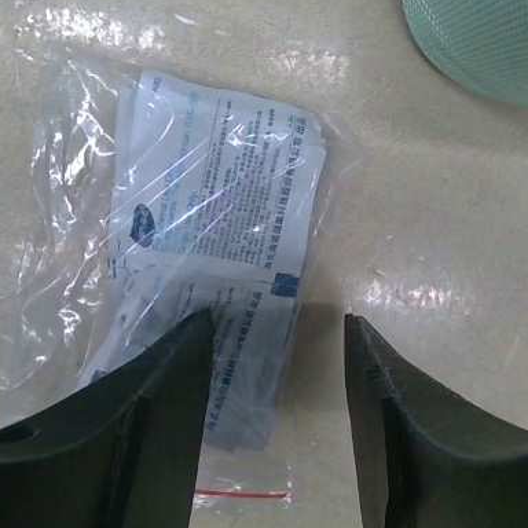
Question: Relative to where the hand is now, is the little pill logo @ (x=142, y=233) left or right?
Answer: Left

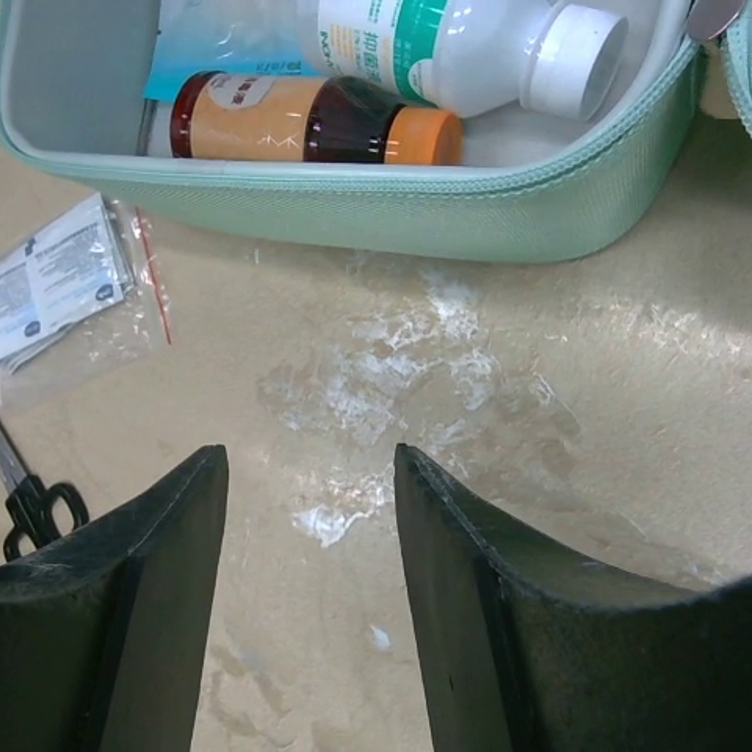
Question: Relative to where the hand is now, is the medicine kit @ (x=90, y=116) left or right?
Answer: Left

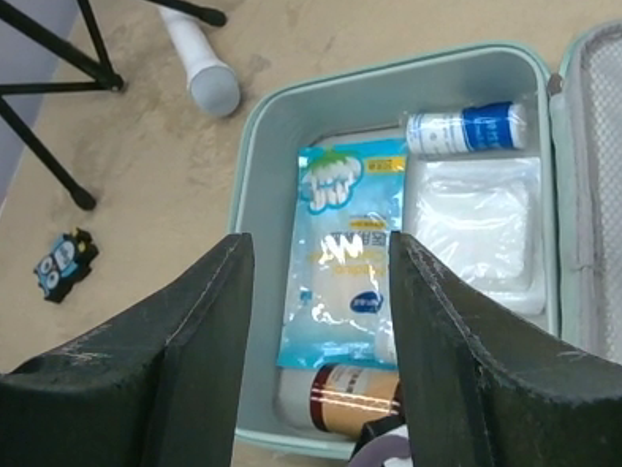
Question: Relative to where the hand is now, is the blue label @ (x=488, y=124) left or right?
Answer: Right

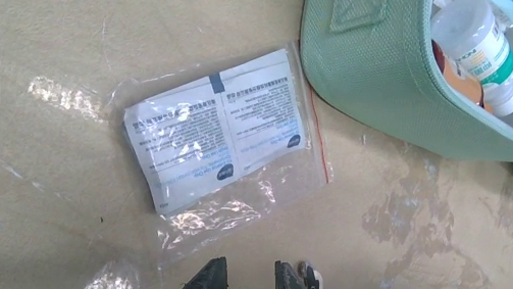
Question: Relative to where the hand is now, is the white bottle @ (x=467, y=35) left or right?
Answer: Right

